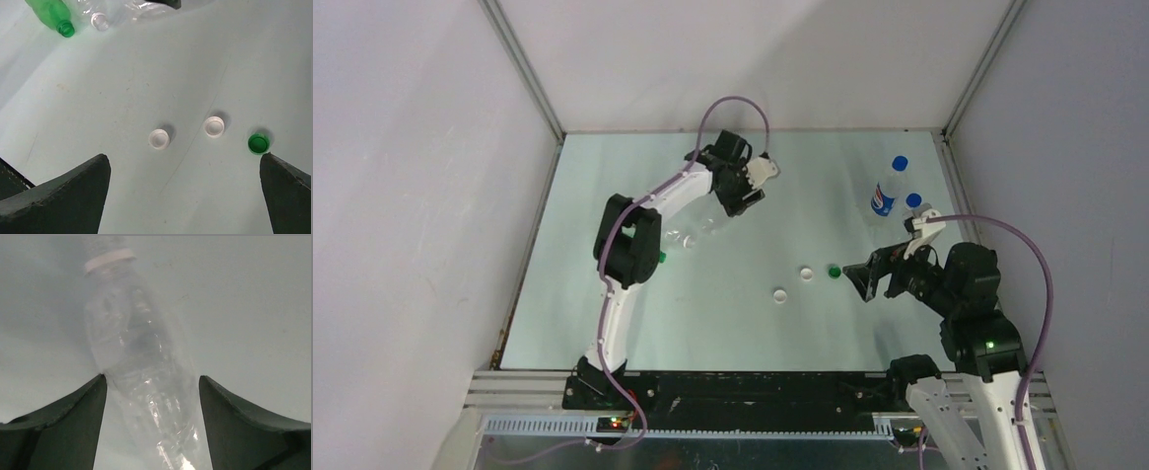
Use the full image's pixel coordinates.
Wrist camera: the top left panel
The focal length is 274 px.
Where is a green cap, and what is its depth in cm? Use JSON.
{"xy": [259, 143], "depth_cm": 39.3}
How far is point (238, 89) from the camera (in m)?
0.43
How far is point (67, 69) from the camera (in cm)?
52.5
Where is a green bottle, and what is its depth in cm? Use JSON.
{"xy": [47, 7], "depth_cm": 52.8}
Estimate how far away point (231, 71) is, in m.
0.45
